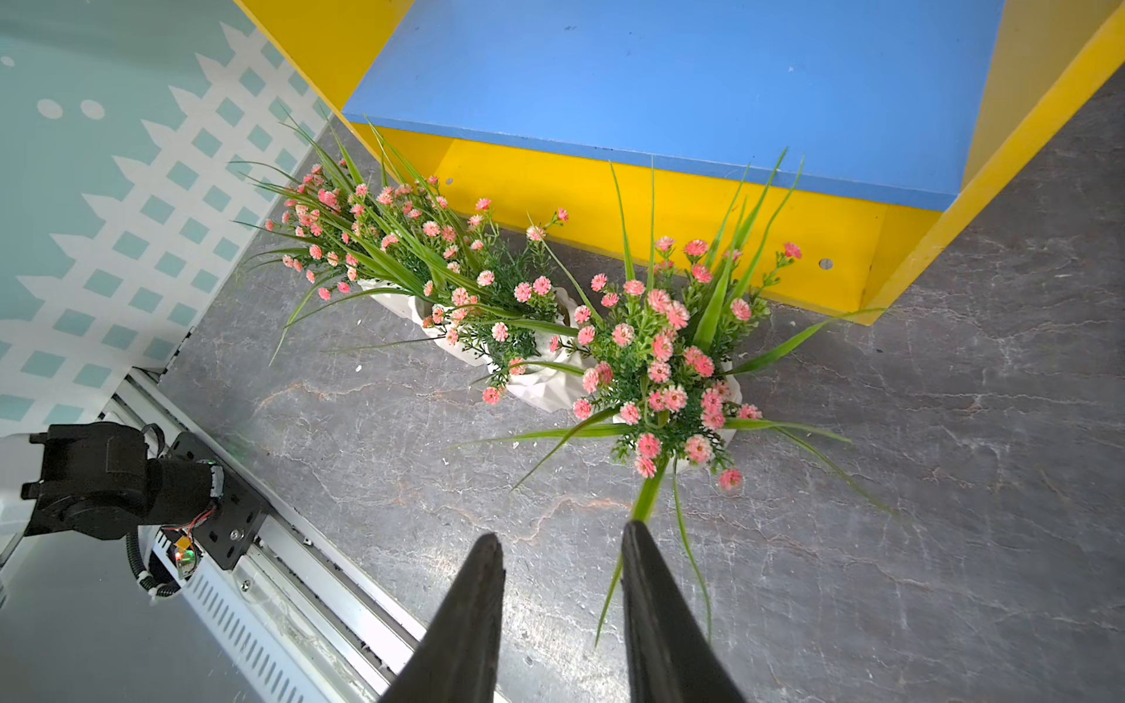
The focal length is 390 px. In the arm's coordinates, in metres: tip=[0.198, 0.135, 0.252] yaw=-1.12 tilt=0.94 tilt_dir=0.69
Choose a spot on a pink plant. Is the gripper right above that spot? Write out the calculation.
Pink plant: at (697, 447)
Spot straight below the gripper: (648, 548)
Gap right in the image ≈ 0.038 m
Gap up in the image ≈ 0.038 m
Image right, in the arm's axes = (cos(yaw), sin(yaw)) = (cos(-1.12), sin(-1.12)) = (0.436, -0.900)
Image up, in the arm's axes = (-sin(yaw), cos(yaw)) = (0.900, 0.436)
Move = gap right × image right + gap up × image up = 0.038 × (0.436, -0.900) + 0.038 × (0.900, 0.436) = (0.051, -0.018) m
Target = tip + move = (0.198, 0.135) + (0.051, -0.018) = (0.249, 0.117) m
Distance to move = √(0.051² + (-0.018)²) = 0.054 m
Lined up (within 0.02 m)? 0.054 ≥ 0.02, so no
